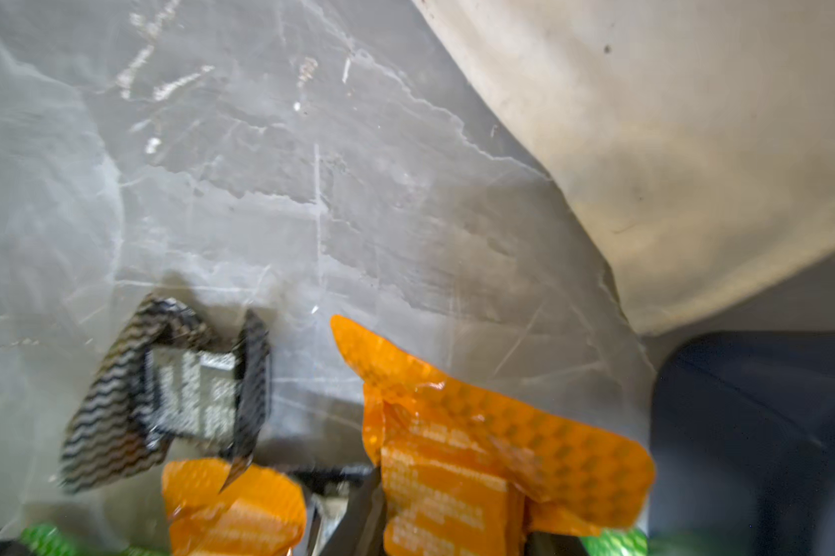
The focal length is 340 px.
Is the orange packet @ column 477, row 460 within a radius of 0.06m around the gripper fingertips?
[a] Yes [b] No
a
